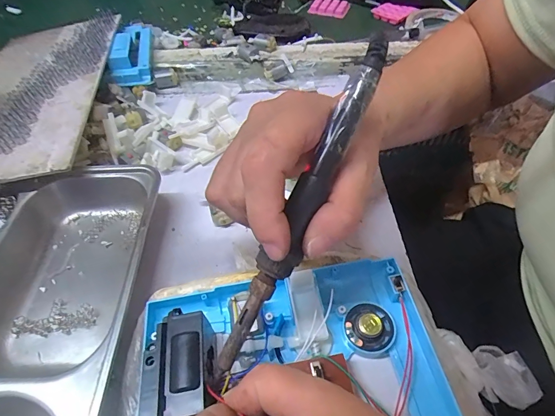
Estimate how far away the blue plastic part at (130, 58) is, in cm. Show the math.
Edges: (131, 25), (130, 86)
Actual span ≈ 7.7 cm
Span in pixels = √((131 − 130)² + (86 − 25)²) = 61 px
Focal length ≈ 350 px
Depth = focal length × actual span ÷ span in pixels = 350 × 7.7 ÷ 61 = 44.2 cm
